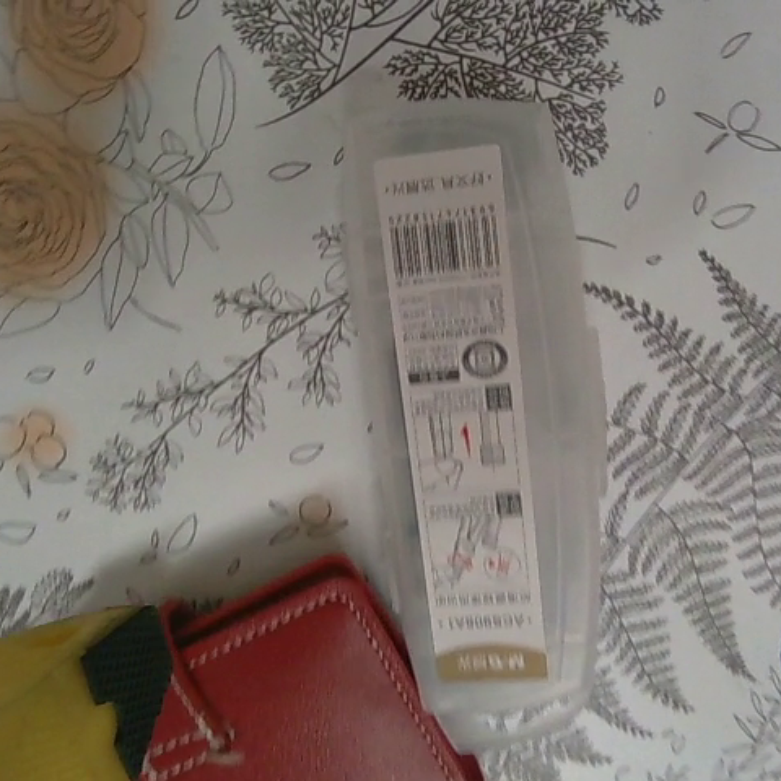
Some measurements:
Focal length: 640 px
offset from gripper axis to the wallet at (309, 685): 1.4 in to the left, 1.8 in down
the wallet at (309, 685) approach depth from the jaw tips: 1.2 in
